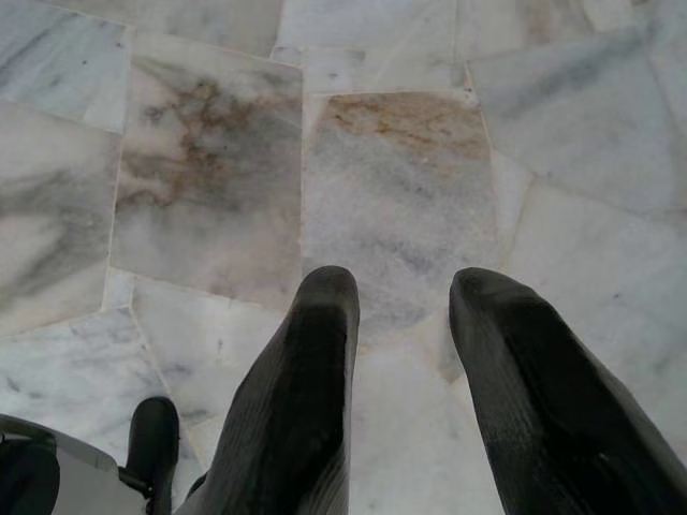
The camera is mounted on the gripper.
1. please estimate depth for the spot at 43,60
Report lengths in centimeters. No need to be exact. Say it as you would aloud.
Seventy-nine centimetres.
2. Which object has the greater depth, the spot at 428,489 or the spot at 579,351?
The spot at 428,489.
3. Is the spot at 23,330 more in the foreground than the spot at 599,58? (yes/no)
Yes.
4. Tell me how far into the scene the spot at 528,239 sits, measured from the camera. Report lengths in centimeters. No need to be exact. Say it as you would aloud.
Seventy centimetres.
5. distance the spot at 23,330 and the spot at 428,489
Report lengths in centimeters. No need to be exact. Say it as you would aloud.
Sixty-seven centimetres.
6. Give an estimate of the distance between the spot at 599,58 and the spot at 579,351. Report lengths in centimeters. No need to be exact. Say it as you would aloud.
Ninety-four centimetres.
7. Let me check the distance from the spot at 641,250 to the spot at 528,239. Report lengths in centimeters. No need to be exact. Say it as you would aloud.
Nineteen centimetres.
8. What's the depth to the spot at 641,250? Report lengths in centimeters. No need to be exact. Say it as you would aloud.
Seventy centimetres.
